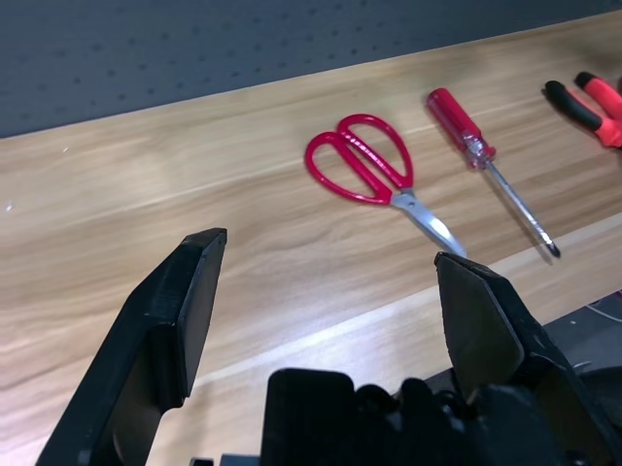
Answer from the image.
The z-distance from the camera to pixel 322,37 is 333 millimeters.
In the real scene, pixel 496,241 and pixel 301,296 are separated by 148 millimeters, point to point.
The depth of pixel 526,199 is 296 millimeters.
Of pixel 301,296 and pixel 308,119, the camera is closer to pixel 301,296.
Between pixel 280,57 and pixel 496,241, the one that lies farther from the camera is pixel 280,57.
